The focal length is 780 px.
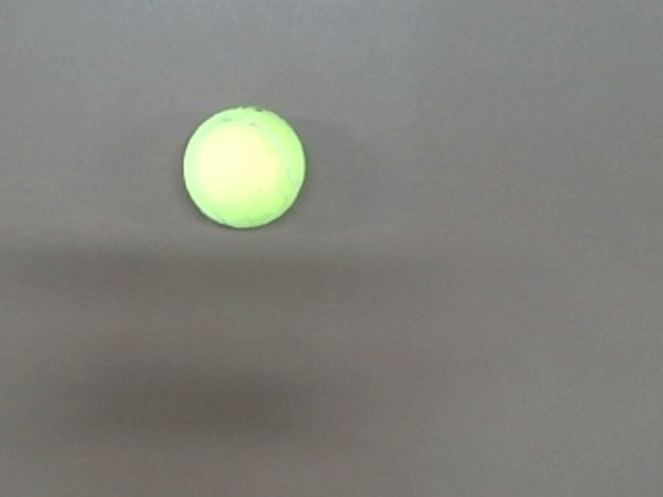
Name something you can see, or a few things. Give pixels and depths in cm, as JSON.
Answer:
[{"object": "tennis ball", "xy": [244, 168], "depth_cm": 40.1}]

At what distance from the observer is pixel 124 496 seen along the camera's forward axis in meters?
0.489

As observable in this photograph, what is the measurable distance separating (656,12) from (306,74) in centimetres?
20.2

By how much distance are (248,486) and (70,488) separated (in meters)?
0.116

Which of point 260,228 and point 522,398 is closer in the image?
point 260,228

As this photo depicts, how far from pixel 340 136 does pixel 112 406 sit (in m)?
0.219

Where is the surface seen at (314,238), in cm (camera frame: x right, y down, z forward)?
(-1.2, -0.6, 47.1)

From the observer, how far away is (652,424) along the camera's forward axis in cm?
52.8

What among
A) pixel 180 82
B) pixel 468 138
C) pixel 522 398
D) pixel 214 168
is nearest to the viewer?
pixel 214 168

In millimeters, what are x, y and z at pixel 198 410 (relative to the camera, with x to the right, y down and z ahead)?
(-85, 103, 484)

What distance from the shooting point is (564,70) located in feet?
1.546

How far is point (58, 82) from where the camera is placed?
16.95 inches

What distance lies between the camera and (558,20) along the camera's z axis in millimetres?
464

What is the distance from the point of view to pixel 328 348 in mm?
487

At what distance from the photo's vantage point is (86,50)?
429mm

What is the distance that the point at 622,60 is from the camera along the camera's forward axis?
0.475 m

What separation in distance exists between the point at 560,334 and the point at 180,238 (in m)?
0.244
